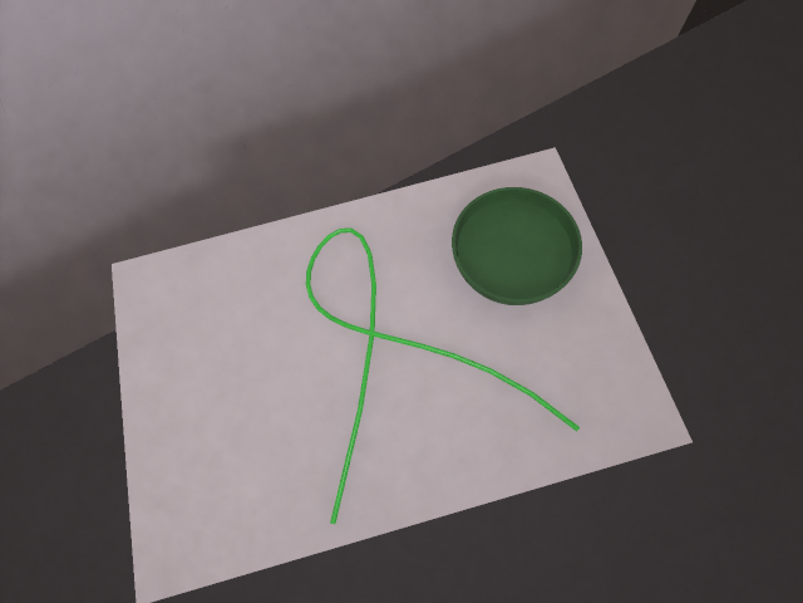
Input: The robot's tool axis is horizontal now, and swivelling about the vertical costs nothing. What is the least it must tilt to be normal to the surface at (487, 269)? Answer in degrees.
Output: 90
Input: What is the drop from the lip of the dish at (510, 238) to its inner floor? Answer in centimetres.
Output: 1.2
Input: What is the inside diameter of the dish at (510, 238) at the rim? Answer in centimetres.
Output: 9.2
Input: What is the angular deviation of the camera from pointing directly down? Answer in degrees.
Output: 21
